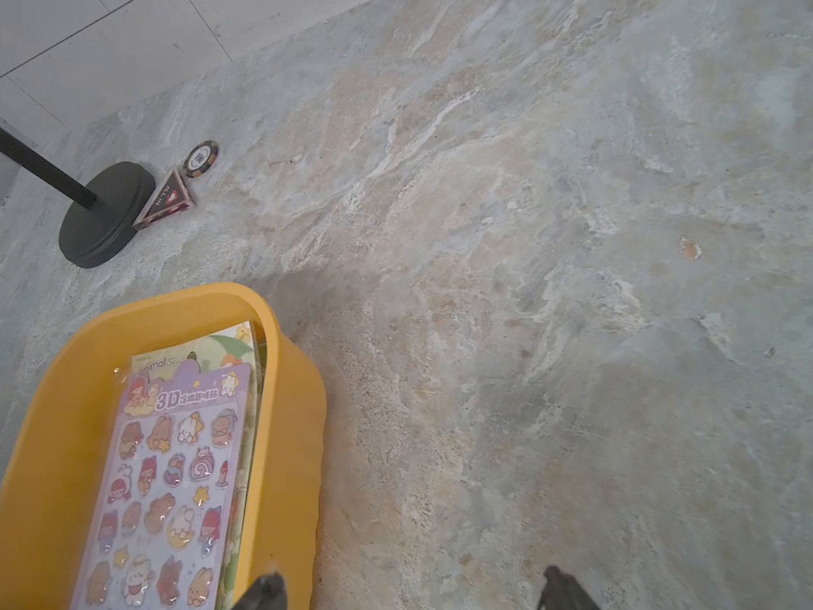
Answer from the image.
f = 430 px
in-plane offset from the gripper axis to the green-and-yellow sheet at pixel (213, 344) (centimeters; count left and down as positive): +12.1, +2.7
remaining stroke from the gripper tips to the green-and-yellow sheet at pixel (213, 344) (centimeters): 16.5
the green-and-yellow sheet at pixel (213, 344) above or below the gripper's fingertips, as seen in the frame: above
